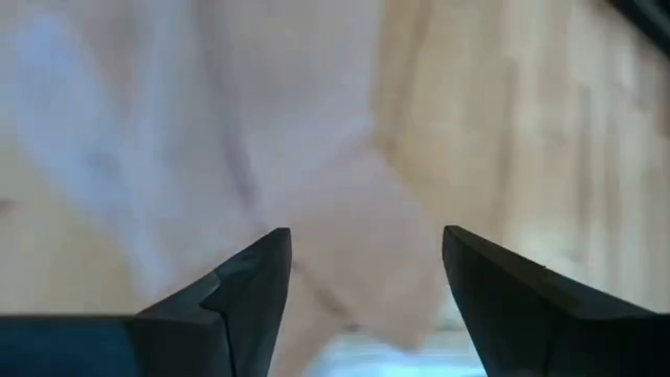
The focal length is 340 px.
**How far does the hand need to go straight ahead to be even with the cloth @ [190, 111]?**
Roughly 7.3 cm

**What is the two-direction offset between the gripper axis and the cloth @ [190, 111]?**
Left 8.2 cm, then up 3.3 cm

